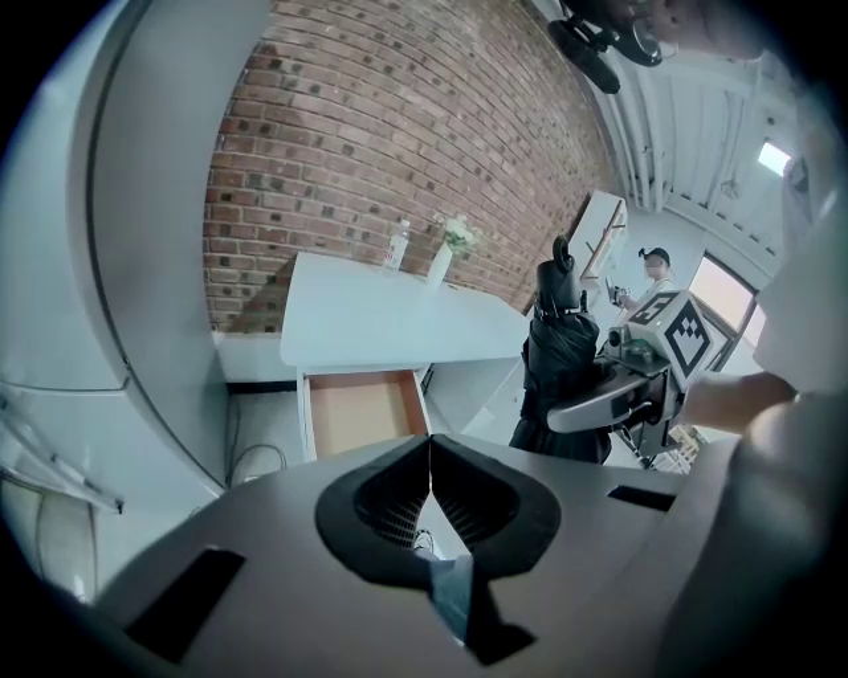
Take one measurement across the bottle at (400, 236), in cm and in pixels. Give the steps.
True span ≈ 19.8 cm
Edge pixels: (389, 269), (407, 219)
Span in the image = √((407 - 389)² + (269 - 219)²) = 53 px
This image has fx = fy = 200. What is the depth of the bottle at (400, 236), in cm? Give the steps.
Distance from the camera = focal length × true span / span in the image = 200 × 19.8 / 53 = 74.7 cm
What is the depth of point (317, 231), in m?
0.642
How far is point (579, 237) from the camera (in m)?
1.281
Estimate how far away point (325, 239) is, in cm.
67.4
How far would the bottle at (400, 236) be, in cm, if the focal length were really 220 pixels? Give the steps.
Distance from the camera = focal length × true span / span in the image = 220 × 19.8 / 53 = 82.2 cm
